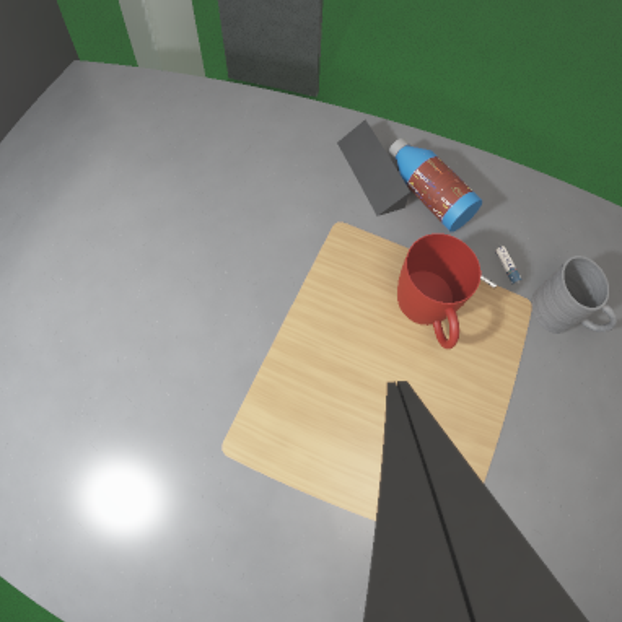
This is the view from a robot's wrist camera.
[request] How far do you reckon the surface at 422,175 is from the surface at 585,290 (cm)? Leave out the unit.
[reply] 25.4
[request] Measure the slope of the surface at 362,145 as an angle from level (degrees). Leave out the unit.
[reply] 41
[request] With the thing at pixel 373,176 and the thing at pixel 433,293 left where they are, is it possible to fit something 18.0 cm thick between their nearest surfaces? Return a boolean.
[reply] false
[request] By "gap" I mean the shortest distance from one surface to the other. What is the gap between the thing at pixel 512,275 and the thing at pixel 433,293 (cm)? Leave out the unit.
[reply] 8.2
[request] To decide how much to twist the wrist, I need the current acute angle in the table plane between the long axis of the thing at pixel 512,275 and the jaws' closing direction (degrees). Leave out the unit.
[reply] 73
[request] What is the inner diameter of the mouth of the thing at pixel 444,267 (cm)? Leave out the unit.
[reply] 7.8
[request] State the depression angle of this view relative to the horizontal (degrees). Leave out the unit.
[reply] 69
